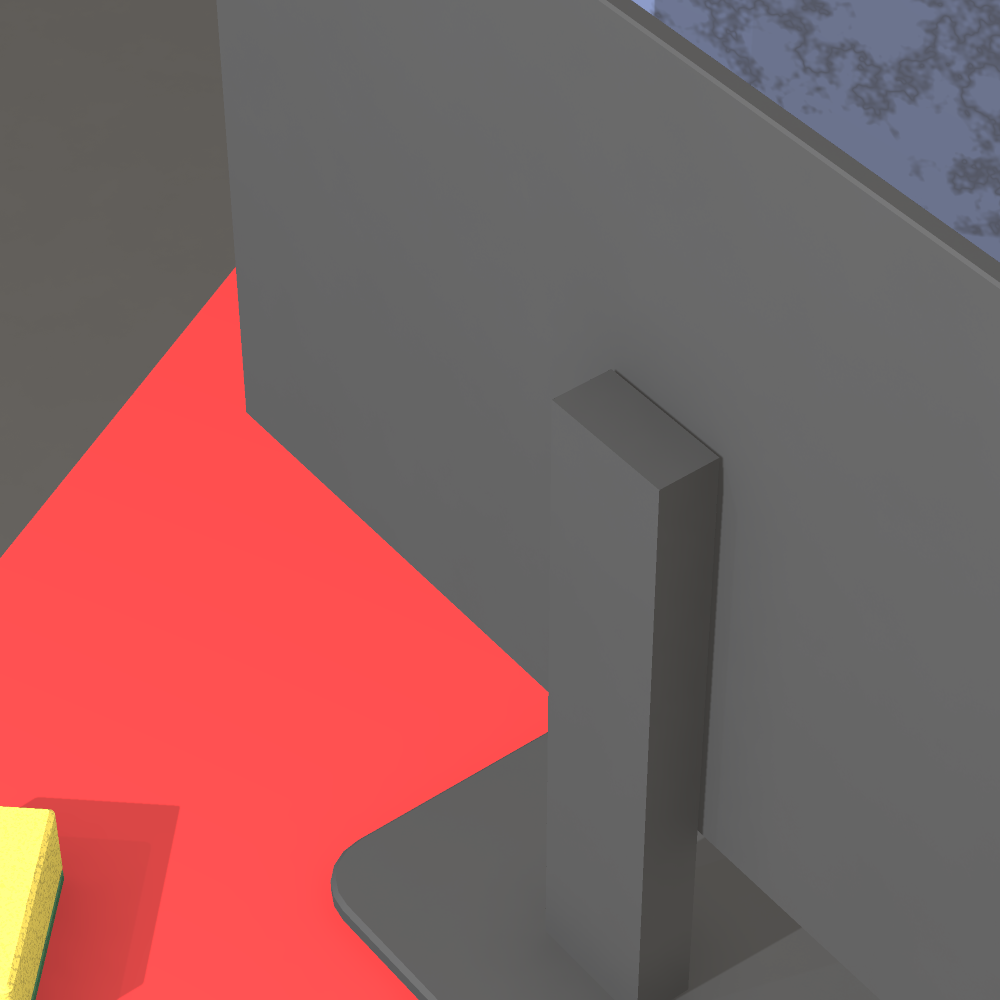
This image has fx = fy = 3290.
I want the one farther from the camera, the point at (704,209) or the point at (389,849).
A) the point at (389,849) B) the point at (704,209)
A
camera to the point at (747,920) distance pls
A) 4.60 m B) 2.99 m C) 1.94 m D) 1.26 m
D
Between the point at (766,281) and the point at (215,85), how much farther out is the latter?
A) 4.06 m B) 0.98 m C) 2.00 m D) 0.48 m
C
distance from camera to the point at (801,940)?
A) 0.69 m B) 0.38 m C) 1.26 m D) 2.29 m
C
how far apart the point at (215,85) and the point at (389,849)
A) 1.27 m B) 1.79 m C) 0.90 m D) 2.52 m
B
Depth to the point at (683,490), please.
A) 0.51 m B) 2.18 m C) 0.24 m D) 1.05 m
D
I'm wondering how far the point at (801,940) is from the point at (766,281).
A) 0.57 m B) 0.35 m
B
